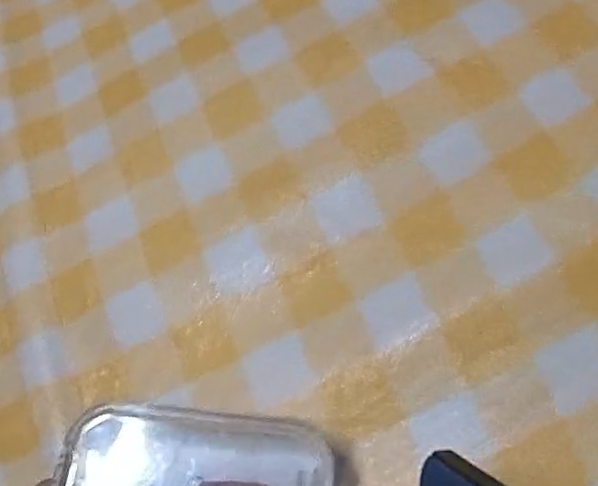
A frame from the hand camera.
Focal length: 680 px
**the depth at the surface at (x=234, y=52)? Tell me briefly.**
The surface at (x=234, y=52) lies at roughly 10.2 inches from the camera.

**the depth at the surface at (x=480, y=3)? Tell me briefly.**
The surface at (x=480, y=3) lies at roughly 9.1 inches from the camera.

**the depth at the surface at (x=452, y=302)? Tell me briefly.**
The surface at (x=452, y=302) lies at roughly 7.5 inches from the camera.

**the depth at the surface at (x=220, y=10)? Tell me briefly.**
The surface at (x=220, y=10) lies at roughly 10.8 inches from the camera.

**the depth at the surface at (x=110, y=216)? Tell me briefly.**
The surface at (x=110, y=216) lies at roughly 9.6 inches from the camera.

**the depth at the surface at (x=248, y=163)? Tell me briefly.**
The surface at (x=248, y=163) lies at roughly 9.2 inches from the camera.

